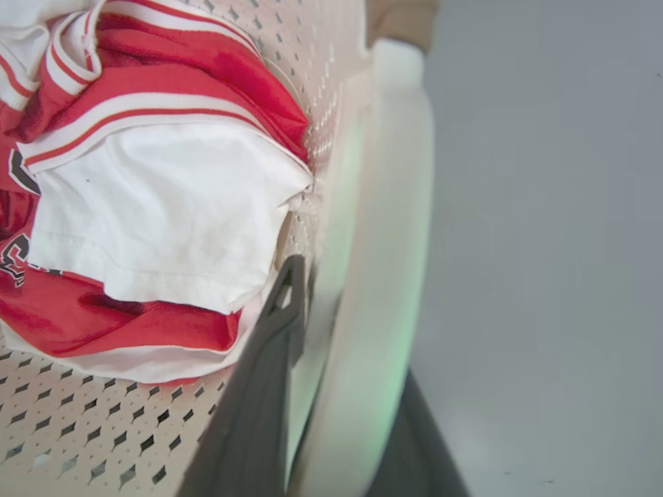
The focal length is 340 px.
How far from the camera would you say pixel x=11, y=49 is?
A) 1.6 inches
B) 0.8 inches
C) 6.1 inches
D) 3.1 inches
C
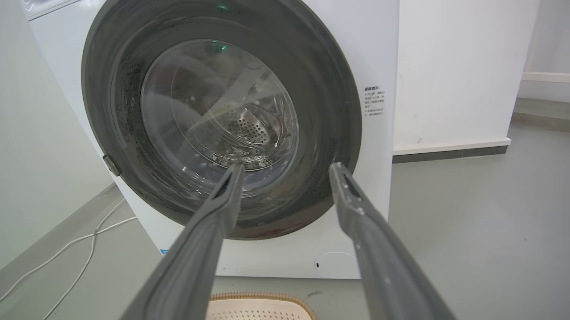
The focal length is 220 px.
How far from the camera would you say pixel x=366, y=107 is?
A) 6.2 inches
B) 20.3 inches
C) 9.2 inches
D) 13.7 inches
D
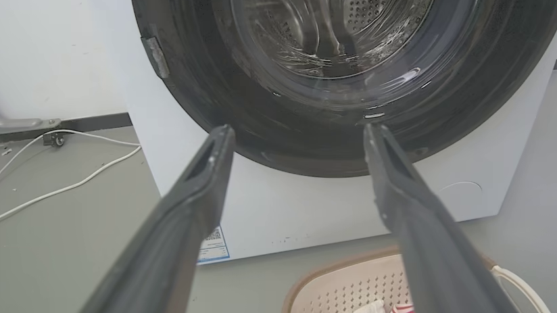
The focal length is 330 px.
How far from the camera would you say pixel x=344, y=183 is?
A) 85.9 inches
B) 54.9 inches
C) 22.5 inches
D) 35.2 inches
C
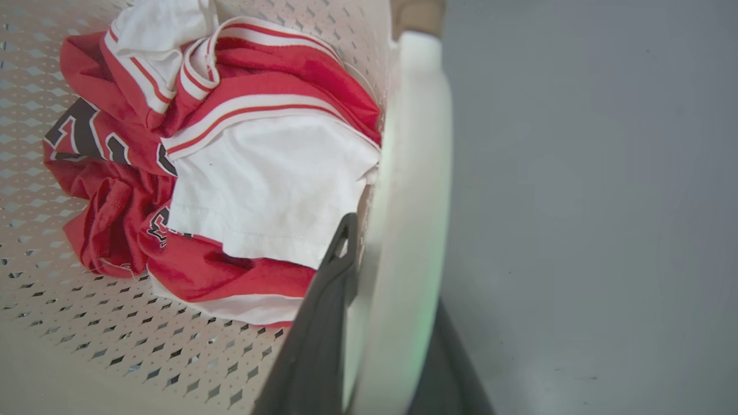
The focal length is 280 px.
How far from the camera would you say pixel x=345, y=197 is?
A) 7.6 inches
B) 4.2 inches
A
